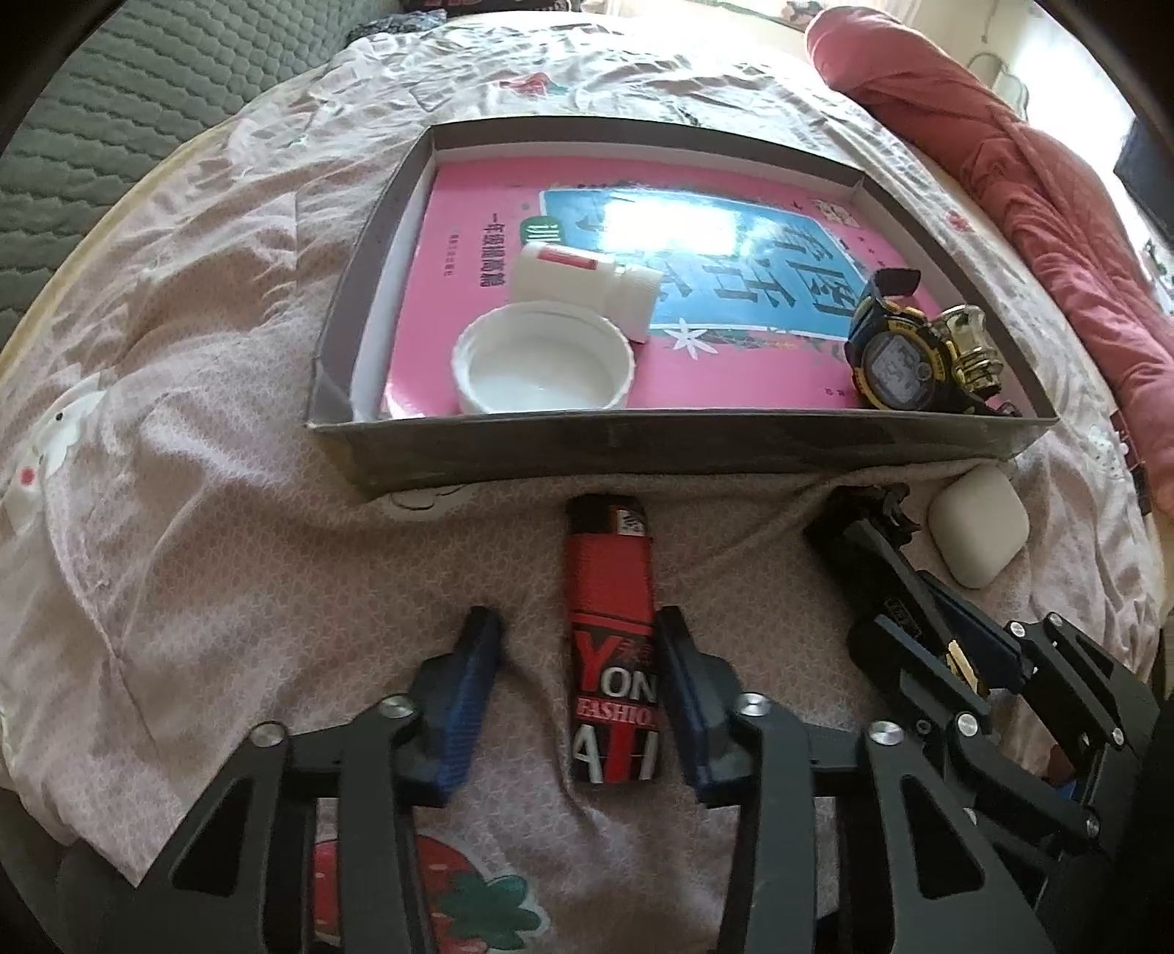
Input: Does the width of the red lighter exceed 3 centimetres? Yes or no?
Output: No.
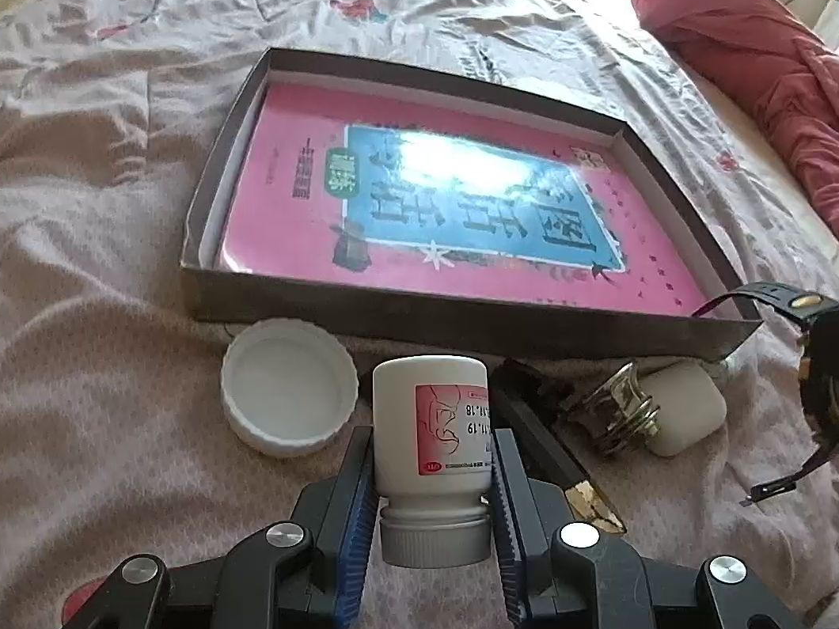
Input: Does the width of the white pill bottle exceed 1 centimetre? Yes or no?
Output: Yes.
